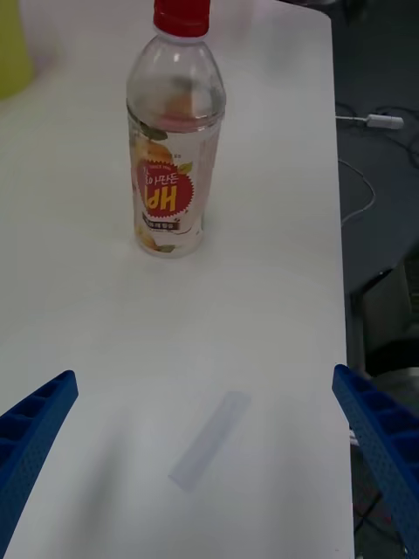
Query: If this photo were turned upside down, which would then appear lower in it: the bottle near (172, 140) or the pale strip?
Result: the bottle
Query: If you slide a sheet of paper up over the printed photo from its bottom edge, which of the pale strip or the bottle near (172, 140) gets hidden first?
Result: the pale strip
